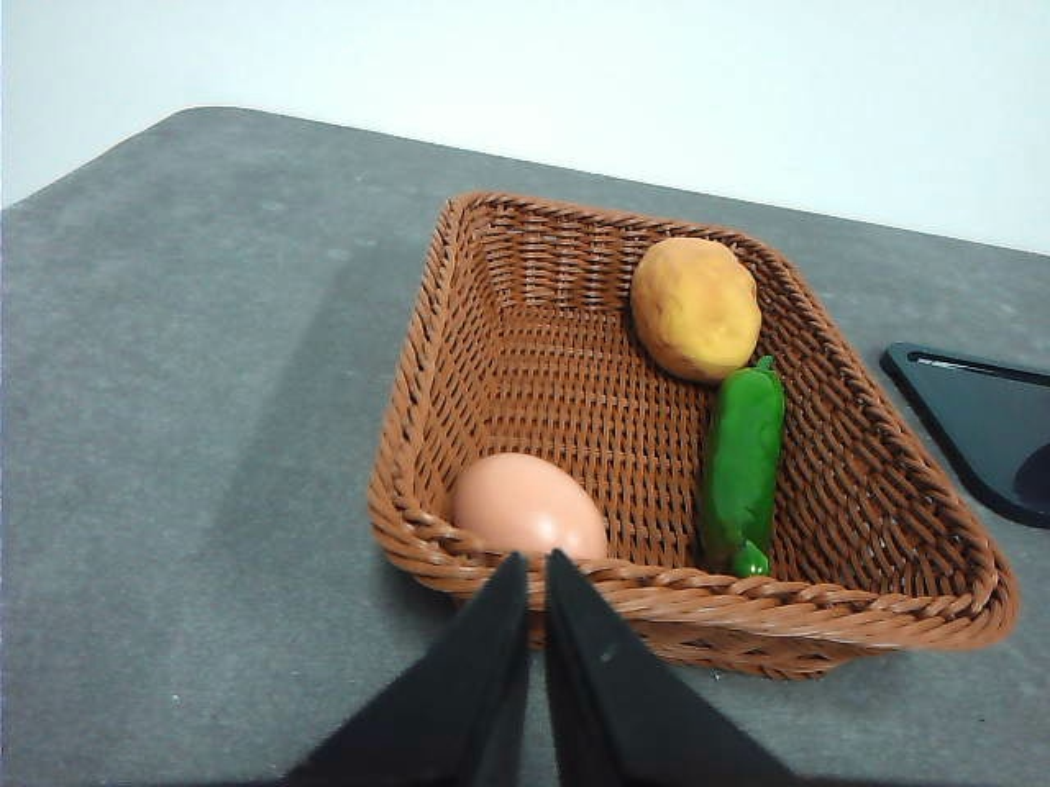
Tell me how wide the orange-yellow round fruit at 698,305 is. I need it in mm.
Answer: Approximately 66 mm
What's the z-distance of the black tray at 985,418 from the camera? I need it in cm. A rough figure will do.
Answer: Approximately 43 cm
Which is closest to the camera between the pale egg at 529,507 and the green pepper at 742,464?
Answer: The pale egg
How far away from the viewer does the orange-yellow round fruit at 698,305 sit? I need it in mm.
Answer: Approximately 367 mm
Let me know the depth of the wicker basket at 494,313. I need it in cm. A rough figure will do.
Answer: Approximately 41 cm
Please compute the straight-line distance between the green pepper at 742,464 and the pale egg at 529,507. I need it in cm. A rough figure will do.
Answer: Approximately 11 cm
